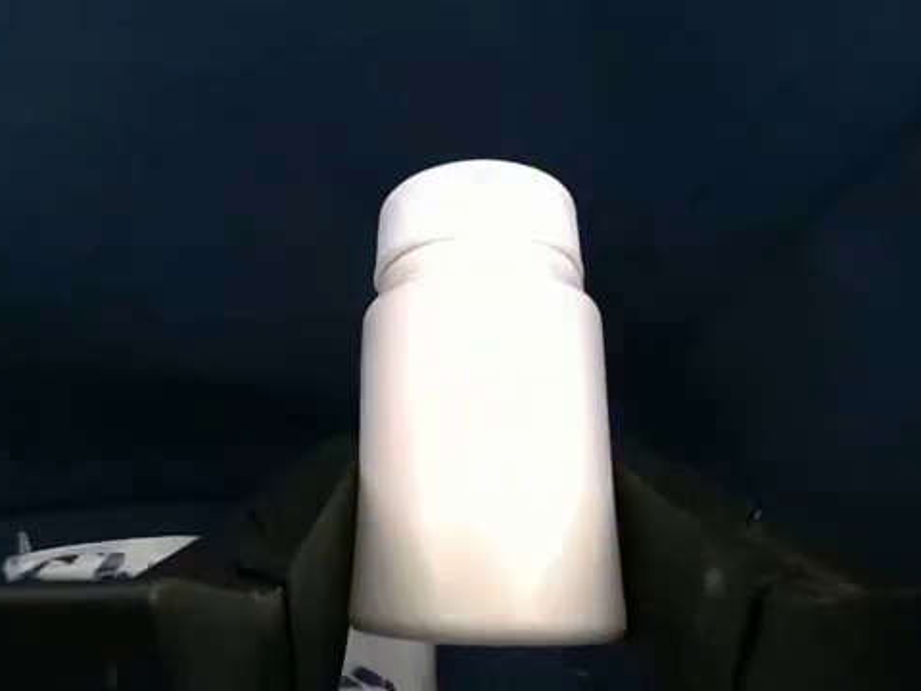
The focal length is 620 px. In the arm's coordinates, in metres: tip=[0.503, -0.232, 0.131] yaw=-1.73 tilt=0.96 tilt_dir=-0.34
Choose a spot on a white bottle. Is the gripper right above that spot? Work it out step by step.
White bottle: at (480, 415)
Where the gripper would land: (471, 453)
Error right in the image ≈ -0.006 m
Error up in the image ≈ -0.005 m, after correcting for the viewing angle (in raw pixels, the point is above the landing spot)
Image right, in the arm's axes = (cos(yaw), sin(yaw)) = (cos(-1.73), sin(-1.73)) = (-0.159, -0.987)
Image up, in the arm's axes = (-sin(yaw), cos(yaw)) = (0.987, -0.159)
Move = error right · image right + error up · image up = -0.006 · (-0.159, -0.987) + (-0.005) · (0.987, -0.159) = (-0.004, 0.007) m
New position = tip + move = (0.503, -0.232) + (-0.004, 0.007) = (0.499, -0.225) m
Length of the move = √((-0.004)² + 0.007²) = 0.008 m
Lined up (within 0.02 m)? 0.008 < 0.02, so yes
